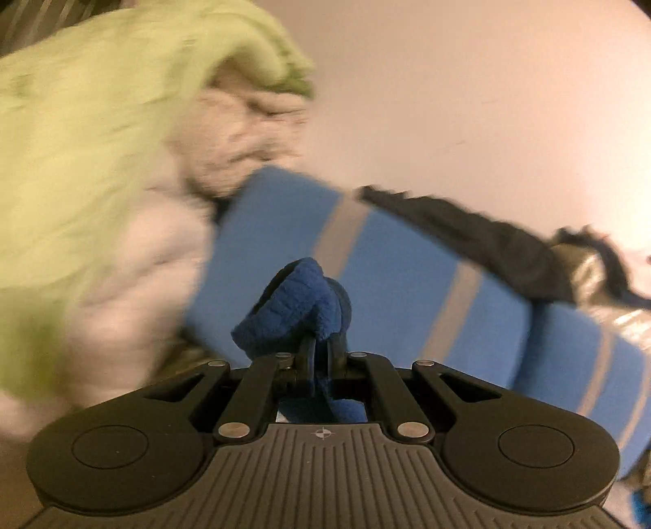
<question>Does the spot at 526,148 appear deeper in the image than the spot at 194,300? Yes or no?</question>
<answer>yes</answer>
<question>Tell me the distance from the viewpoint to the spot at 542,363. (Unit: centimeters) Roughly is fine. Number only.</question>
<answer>43</answer>
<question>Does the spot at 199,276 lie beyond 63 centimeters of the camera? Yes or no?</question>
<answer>no</answer>
